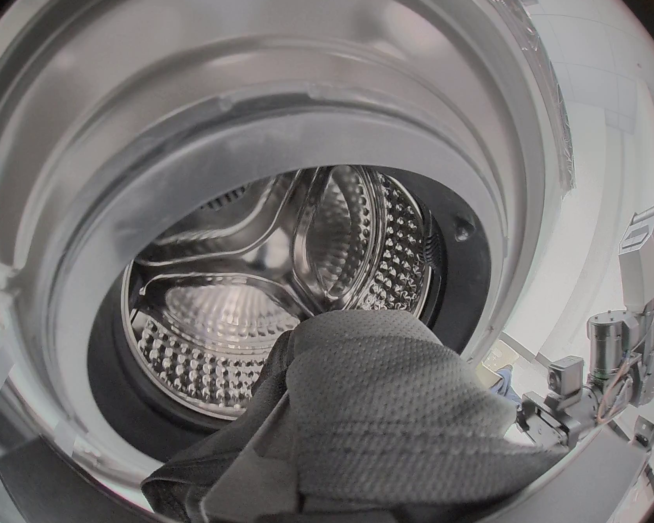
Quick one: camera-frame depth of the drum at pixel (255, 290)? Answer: 370 mm
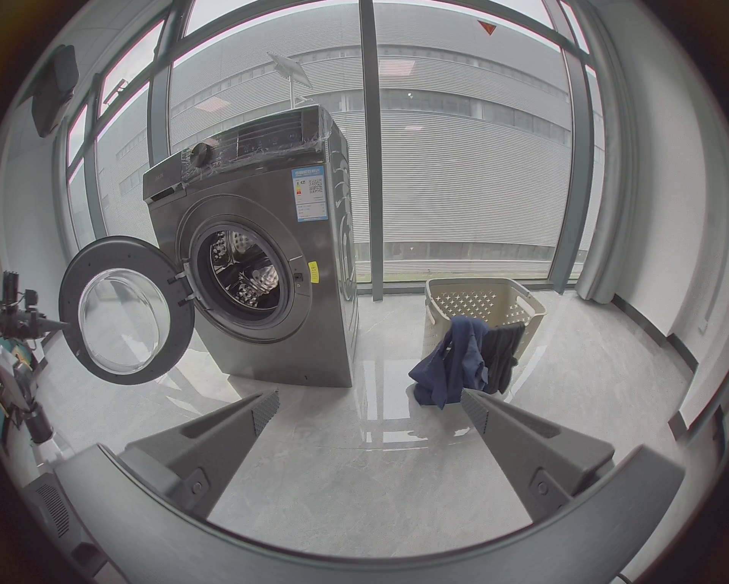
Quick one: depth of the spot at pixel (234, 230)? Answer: 413 mm
